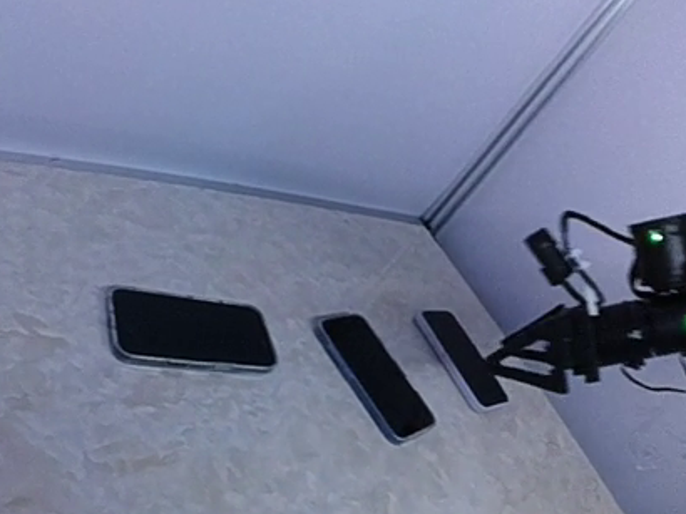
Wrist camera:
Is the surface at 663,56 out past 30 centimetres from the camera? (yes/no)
Yes.
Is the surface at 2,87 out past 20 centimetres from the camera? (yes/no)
Yes.
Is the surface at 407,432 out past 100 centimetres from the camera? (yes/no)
No.
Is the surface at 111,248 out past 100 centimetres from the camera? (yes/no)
No.
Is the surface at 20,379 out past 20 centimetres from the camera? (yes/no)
Yes.
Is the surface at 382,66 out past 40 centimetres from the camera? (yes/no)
Yes.
